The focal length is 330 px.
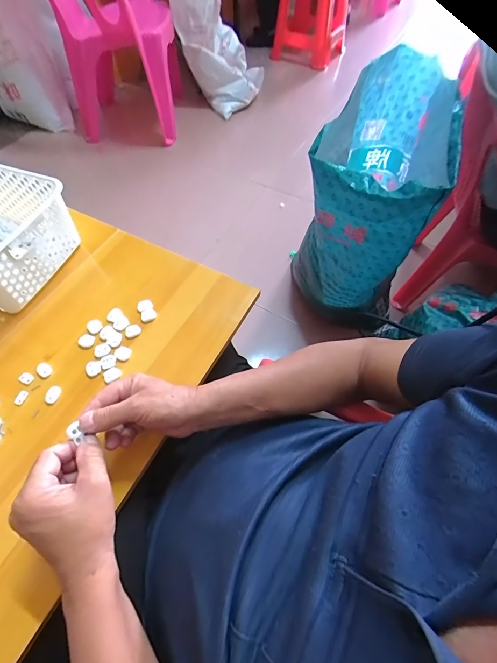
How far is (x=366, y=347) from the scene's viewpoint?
40.4cm

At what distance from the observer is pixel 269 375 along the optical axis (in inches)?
15.57

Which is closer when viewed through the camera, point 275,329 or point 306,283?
point 306,283

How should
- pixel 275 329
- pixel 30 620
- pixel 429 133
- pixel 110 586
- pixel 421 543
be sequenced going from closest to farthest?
pixel 421 543, pixel 110 586, pixel 30 620, pixel 429 133, pixel 275 329

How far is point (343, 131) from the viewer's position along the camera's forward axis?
66.6 centimetres

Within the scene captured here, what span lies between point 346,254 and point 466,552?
0.64 meters

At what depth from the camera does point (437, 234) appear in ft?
4.08

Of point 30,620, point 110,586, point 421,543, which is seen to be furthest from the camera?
point 30,620

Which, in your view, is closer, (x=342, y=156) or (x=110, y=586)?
(x=110, y=586)

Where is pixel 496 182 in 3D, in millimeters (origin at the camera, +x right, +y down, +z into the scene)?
(553, -331, 734)

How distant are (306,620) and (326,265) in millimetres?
703

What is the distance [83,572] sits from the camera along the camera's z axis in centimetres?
27.3

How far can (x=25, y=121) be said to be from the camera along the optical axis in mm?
1632

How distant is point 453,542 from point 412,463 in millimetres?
53

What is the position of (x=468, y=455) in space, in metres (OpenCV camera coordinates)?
(0.135, 0.076, 0.201)

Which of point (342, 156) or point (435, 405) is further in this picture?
point (342, 156)

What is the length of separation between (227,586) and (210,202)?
1528 mm

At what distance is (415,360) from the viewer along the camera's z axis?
31.6 cm

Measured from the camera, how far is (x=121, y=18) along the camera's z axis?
122.5 centimetres

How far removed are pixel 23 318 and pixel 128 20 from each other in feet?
4.38

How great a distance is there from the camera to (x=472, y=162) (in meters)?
0.71

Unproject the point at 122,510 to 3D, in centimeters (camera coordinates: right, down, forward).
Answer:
(-15.3, 21.9, 40.3)

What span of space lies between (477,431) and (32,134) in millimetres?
2174
